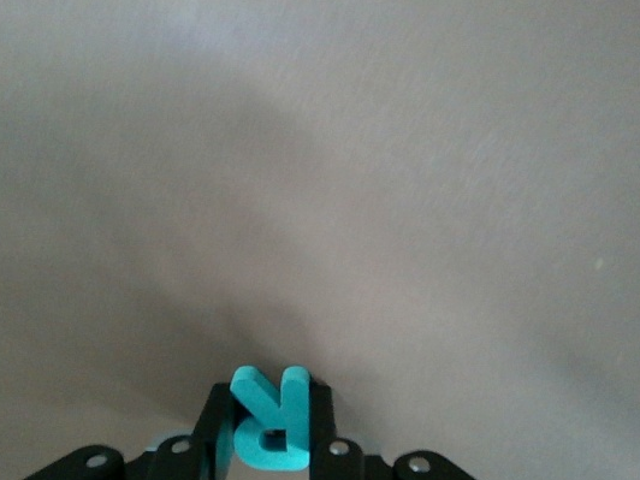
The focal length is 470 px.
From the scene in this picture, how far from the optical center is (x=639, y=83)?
0.461ft

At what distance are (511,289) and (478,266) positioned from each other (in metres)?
0.014

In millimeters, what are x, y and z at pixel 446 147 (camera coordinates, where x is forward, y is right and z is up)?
(142, 38, 28)

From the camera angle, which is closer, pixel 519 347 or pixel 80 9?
pixel 80 9

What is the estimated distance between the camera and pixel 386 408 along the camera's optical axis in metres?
0.155

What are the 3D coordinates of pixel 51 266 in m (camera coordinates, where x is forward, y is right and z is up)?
(0.143, -0.085, -0.008)

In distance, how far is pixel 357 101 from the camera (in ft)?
0.456

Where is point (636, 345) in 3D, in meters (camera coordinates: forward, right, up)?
(0.155, 0.104, -0.035)

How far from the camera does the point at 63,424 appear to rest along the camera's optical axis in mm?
152

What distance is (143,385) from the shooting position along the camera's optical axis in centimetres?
15.1

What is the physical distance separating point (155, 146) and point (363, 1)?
74 mm

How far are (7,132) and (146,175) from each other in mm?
43

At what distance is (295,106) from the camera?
0.455 ft

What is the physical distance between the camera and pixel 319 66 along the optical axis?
0.137 meters

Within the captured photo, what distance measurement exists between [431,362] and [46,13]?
15.8cm

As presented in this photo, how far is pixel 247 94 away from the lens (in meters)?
0.138

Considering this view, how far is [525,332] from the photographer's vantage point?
0.153 meters

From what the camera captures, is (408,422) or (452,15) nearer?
(452,15)

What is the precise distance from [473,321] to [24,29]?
0.532ft

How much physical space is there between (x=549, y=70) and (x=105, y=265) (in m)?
0.146

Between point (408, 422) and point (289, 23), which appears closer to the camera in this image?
point (289, 23)
